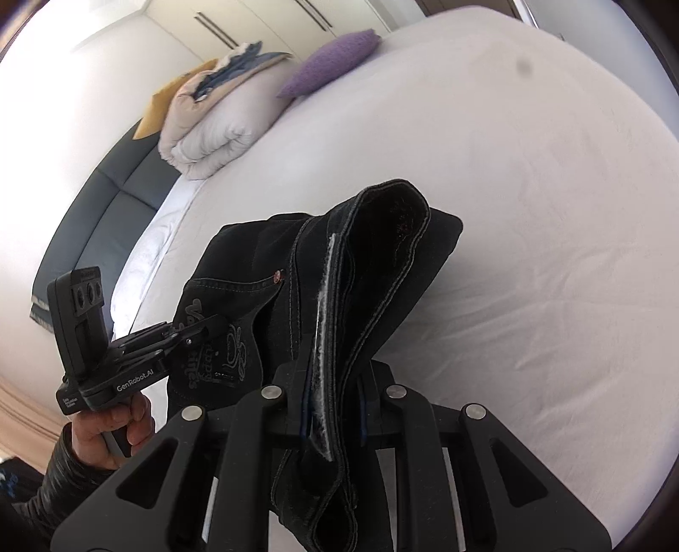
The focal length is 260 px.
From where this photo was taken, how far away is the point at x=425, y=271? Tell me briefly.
From the lens, the point at x=425, y=271 is about 117mm away.
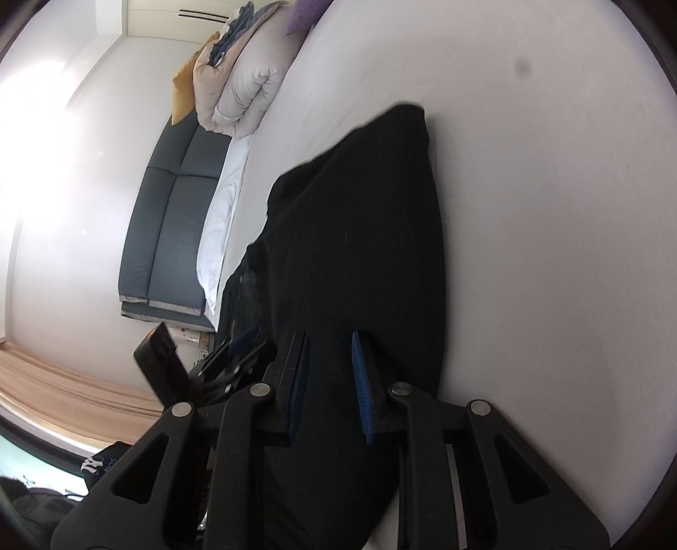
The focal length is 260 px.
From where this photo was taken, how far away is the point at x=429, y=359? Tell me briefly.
From the lens, the point at x=429, y=359 is about 95mm away.
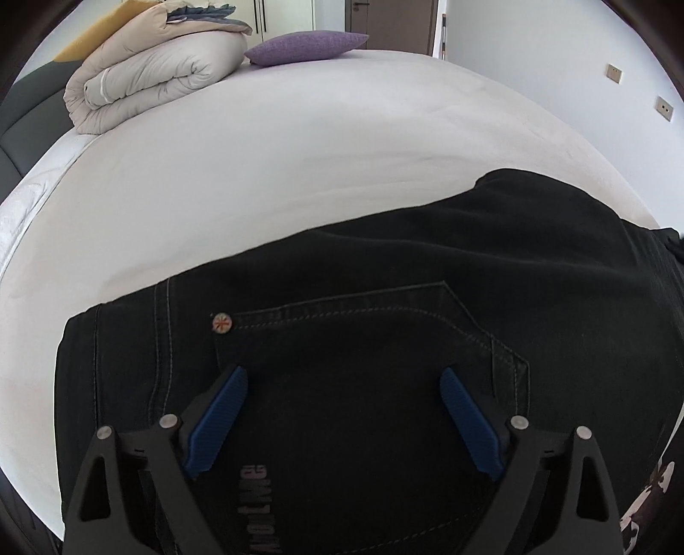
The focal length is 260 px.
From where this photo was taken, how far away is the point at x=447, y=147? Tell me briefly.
From the lens, the point at x=447, y=147 is about 259mm away.
